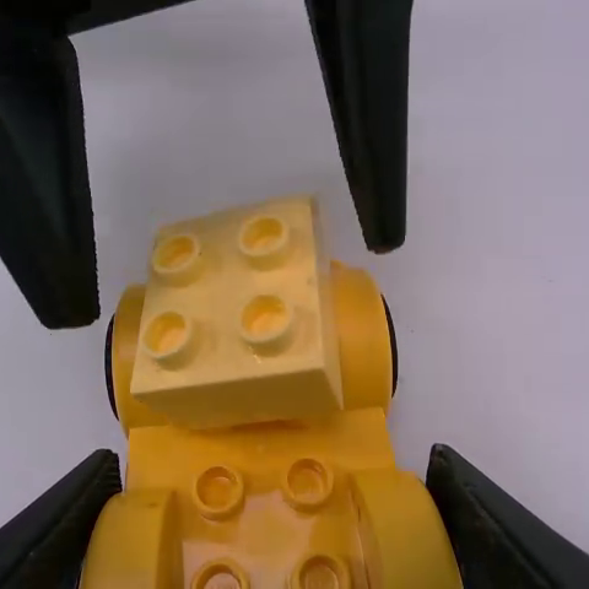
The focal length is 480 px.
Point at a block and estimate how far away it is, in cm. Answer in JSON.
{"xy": [238, 346], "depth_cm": 7.7}
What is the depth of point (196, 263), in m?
0.08
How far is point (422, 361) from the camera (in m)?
0.12
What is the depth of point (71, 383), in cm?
12.7
